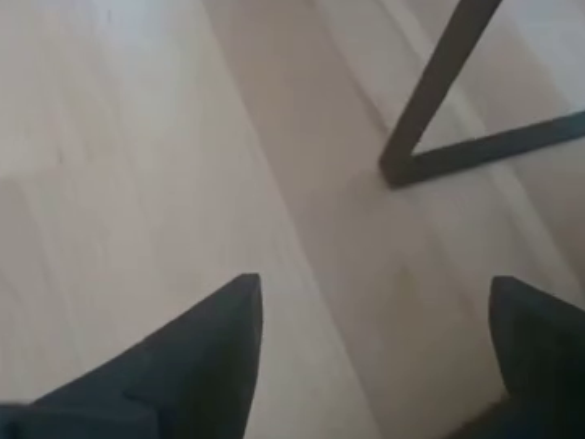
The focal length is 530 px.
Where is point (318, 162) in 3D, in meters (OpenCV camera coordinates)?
(0.010, -0.022, 0.203)

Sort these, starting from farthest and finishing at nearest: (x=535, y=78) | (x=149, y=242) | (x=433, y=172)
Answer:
(x=535, y=78), (x=433, y=172), (x=149, y=242)

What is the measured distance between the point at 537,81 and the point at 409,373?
0.159 m

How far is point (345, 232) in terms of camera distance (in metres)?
0.190

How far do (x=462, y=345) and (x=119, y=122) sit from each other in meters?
0.148

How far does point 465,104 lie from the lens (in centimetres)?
22.9

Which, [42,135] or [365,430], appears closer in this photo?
[365,430]

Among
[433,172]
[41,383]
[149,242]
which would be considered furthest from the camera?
[433,172]

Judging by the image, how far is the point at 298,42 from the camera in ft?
0.758

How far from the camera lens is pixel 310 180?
198 millimetres

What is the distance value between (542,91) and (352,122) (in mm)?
99

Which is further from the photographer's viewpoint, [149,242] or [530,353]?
[149,242]

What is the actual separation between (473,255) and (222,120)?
11.0 cm

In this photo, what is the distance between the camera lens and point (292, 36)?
0.233m

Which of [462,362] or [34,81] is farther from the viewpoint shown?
[34,81]

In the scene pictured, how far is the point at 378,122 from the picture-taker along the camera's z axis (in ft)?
0.710

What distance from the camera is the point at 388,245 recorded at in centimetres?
19.0

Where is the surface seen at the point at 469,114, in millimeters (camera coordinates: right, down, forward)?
(78, -47, 226)

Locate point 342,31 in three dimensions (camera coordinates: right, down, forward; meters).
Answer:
(0.023, -0.086, 0.238)

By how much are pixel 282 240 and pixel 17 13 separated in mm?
145

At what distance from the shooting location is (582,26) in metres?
0.269

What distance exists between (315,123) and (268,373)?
101 millimetres

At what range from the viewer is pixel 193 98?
209 mm
